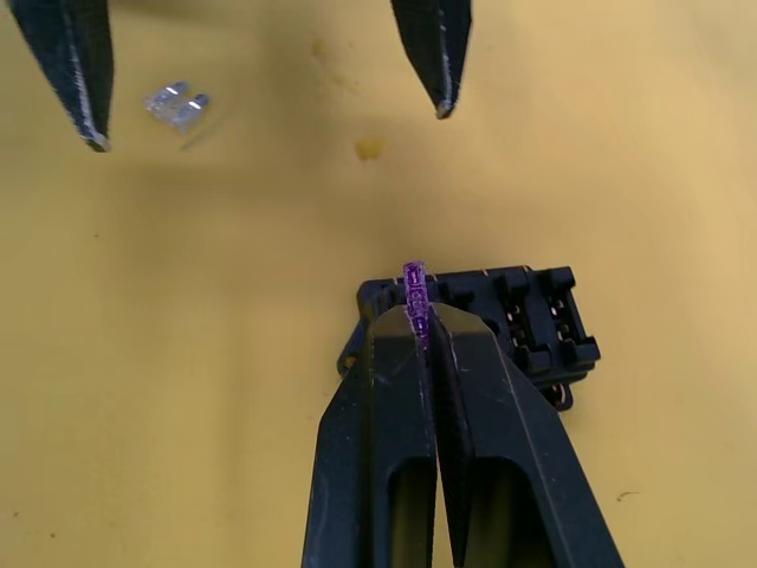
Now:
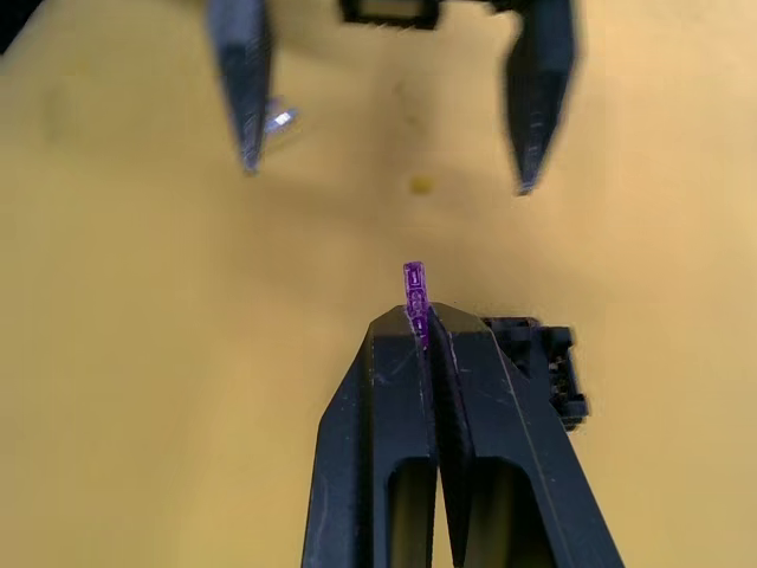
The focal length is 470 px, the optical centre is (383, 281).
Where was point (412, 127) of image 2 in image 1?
[341, 87]
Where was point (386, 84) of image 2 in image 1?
[299, 46]
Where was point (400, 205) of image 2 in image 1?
[351, 175]
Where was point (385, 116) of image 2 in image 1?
[307, 82]
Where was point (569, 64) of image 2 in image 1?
out of view
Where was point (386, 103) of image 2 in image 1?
[305, 67]
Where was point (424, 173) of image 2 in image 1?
[367, 134]
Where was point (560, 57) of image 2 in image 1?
out of view
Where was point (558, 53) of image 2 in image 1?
out of view
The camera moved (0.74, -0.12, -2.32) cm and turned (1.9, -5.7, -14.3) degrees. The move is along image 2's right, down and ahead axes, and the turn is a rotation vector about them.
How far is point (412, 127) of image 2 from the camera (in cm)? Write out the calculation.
In image 1: (341, 87)
Lens distortion: small
Without the rotation = (341, 87) rotated by (-1.9, 5.7, 14.3) degrees = (434, 106)
Shift in x = 434 - 412 = 22 px
Pixels from centre = 434 - 383 = 51 px
Depth = (focal length * move right - pixels from centre * move ahead) / shift = (470 * 0.74 - 51 * (-2.32)) / 22 = (347.8 - (-118.32)) / 22 = 466.12 / 22 = 21.2 cm
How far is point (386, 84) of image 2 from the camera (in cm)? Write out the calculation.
In image 1: (299, 46)
Lens distortion: small
Without the rotation = (299, 46) rotated by (-1.9, 5.7, 14.3) degrees = (404, 59)
Shift in y = 59 - 84 = -25 px
Pixels from centre = 59 - 281 = -222 px
Depth = (focal length * move down - pixels from centre * move ahead) / shift = (470 * (-0.12) - (-222) * (-2.32)) / (-25) = (-56.4 - 515.04) / (-25) = -571.44 / (-25) = 22.9 cm
